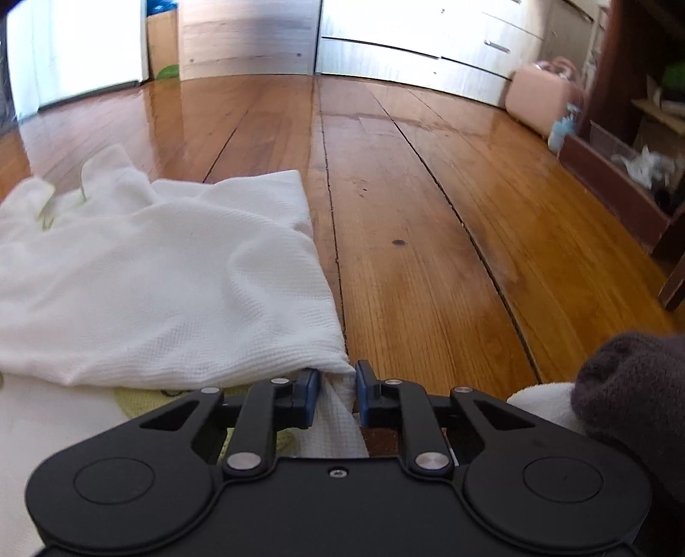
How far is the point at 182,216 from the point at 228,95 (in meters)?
0.615

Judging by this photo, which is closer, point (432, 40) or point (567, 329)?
point (567, 329)

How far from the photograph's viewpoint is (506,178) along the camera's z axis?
440mm

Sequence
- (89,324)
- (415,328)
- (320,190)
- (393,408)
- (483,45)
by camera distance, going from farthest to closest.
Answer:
(483,45) → (320,190) → (415,328) → (89,324) → (393,408)

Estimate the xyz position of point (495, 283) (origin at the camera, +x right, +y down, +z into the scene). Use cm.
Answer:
(14.2, -1.0, 25.7)

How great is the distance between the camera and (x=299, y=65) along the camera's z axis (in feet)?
2.799

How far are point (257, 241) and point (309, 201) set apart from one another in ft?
0.452

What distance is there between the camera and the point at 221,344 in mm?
144

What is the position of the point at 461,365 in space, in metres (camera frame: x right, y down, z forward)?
(0.084, 0.047, 0.196)

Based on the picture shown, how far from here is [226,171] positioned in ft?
1.105

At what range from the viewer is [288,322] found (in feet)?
0.487

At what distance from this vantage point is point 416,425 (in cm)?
7.0

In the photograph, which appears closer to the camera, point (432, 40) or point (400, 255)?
point (400, 255)

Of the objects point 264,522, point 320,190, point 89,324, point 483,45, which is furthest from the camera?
point 483,45

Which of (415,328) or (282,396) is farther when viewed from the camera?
(415,328)

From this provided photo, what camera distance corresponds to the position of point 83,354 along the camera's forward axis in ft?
0.418

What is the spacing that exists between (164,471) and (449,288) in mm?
236

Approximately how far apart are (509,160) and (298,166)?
0.429m

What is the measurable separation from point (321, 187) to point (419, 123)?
390mm

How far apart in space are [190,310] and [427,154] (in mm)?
425

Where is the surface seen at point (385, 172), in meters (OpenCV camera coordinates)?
(0.062, -0.154, 0.375)

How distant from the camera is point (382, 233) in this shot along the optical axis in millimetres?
284

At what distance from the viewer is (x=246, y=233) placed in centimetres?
18.8
